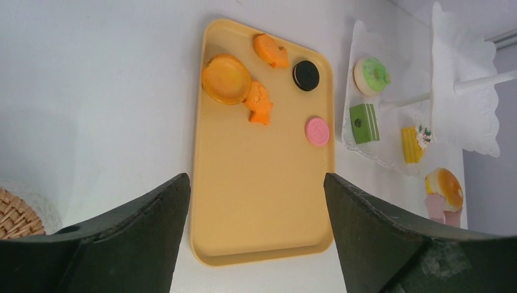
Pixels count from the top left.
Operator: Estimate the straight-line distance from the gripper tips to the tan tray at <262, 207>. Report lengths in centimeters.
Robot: 20.9 centimetres
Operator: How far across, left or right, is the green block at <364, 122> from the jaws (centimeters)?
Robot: right by 17.9 centimetres
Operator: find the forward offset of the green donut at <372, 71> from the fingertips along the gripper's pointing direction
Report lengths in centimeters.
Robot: 31.8 centimetres
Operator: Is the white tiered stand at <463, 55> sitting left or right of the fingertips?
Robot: right
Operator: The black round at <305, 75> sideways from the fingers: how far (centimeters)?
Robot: right by 7.3 centimetres
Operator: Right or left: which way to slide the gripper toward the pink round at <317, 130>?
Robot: right
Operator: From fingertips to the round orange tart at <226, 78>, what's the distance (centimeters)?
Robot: 20.3 centimetres
